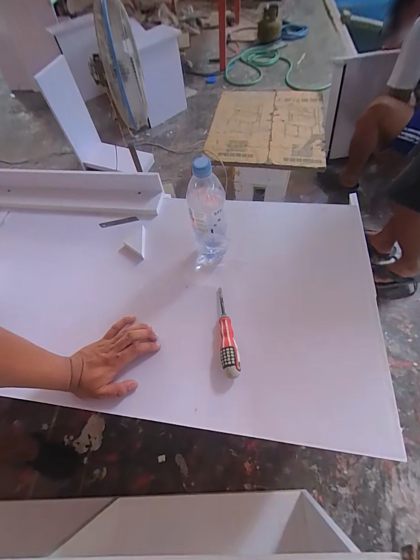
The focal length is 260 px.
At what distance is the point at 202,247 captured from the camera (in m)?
0.602

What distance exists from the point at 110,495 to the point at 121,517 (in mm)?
112

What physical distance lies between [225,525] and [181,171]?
2.102m

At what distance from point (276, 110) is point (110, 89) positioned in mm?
1039

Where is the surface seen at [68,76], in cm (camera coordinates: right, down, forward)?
(-95.4, -137.8, 173.7)

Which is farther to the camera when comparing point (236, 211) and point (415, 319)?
point (415, 319)

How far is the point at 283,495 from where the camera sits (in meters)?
0.921

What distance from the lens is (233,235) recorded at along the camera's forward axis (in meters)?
0.642

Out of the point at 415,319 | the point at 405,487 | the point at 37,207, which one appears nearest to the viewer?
the point at 37,207

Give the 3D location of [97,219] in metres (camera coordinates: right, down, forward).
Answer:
(-0.308, -0.165, 0.706)

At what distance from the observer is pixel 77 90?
1812 millimetres

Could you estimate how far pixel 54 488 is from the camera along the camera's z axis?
1026mm

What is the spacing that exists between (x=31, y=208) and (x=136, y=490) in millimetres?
1086

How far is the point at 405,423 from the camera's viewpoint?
1.050 meters

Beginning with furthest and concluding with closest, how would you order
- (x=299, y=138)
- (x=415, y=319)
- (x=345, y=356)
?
(x=299, y=138)
(x=415, y=319)
(x=345, y=356)

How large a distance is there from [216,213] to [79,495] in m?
1.226

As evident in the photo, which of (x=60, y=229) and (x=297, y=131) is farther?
(x=297, y=131)

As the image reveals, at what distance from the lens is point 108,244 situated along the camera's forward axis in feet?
2.198

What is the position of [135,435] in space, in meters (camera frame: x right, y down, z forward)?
(-0.314, 0.653, 1.082)

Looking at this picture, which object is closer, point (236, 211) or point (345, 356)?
point (345, 356)

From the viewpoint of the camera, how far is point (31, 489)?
1.026 metres

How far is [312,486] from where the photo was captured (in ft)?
3.152

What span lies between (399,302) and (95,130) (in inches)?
92.50
